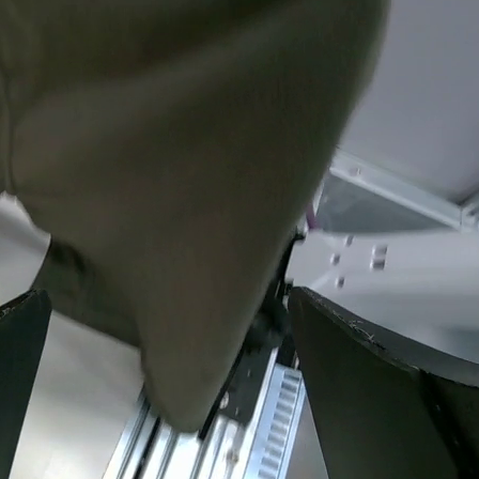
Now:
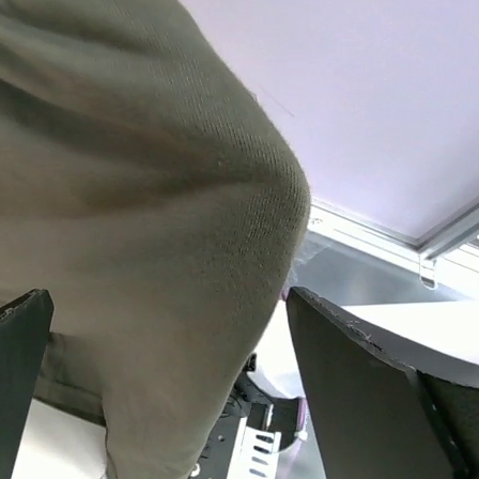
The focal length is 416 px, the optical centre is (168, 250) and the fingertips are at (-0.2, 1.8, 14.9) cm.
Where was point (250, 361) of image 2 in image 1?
[282, 289]
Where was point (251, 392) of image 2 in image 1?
[285, 323]
